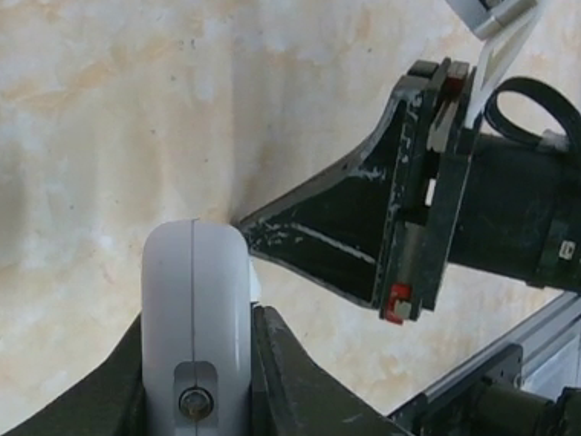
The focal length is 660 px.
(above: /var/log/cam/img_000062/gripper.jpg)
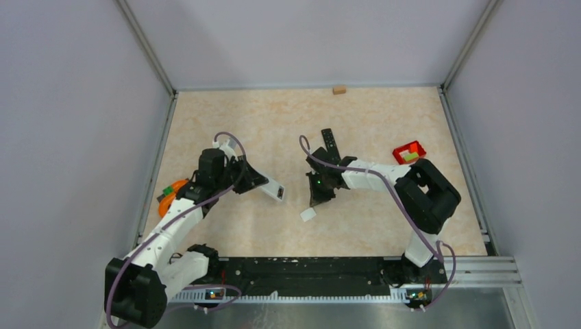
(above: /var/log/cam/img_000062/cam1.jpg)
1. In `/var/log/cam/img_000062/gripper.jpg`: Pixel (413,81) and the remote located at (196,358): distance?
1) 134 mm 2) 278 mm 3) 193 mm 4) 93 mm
3)
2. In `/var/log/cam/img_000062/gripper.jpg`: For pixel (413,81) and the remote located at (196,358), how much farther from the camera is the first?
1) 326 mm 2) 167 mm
2)
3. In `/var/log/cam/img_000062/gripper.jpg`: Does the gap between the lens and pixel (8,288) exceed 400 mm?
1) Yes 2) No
2)
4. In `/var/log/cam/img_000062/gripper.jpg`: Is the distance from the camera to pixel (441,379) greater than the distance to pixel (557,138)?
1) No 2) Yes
2)
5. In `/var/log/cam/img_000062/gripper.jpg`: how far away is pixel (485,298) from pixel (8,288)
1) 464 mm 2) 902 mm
1)
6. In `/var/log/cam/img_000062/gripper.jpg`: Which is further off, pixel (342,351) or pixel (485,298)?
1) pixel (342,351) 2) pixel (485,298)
2)
